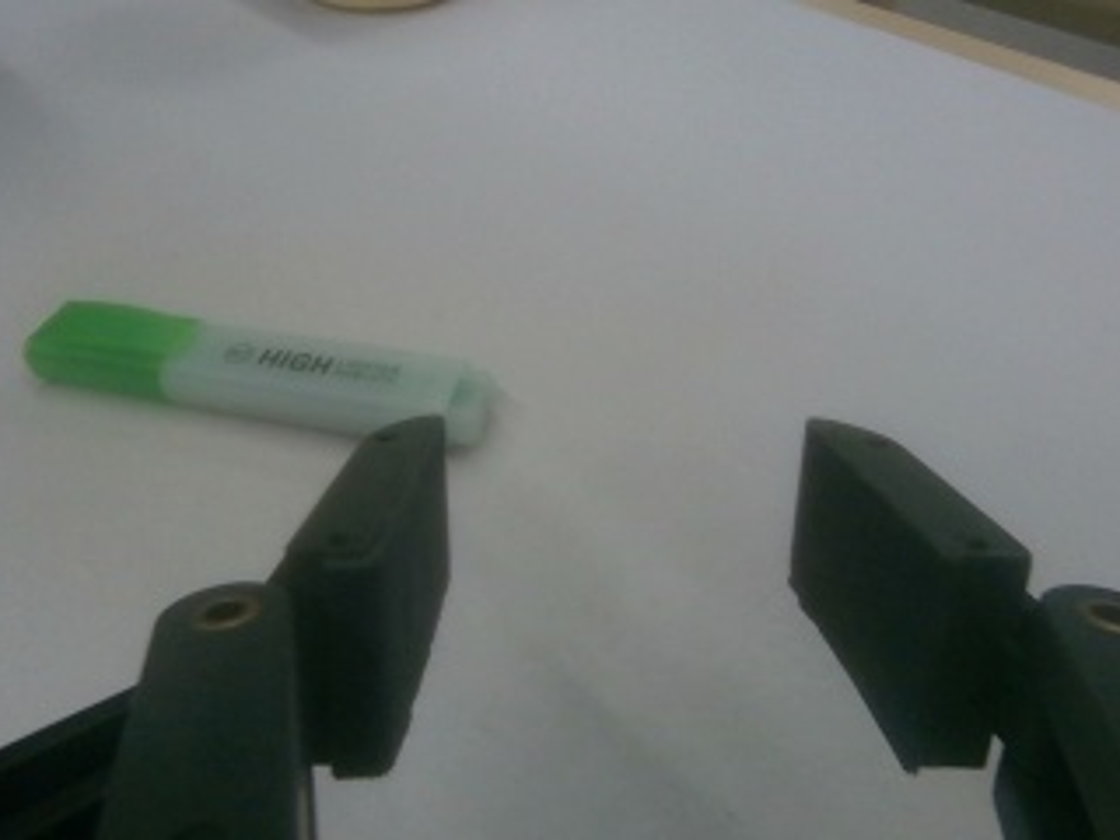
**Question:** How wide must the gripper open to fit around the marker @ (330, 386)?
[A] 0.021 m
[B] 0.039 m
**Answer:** A

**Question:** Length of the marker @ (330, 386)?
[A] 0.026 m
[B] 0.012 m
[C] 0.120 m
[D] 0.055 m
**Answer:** C

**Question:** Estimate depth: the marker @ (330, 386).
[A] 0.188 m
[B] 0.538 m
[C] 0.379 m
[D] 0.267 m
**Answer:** A

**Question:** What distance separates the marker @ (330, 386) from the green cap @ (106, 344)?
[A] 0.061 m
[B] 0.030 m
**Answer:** A

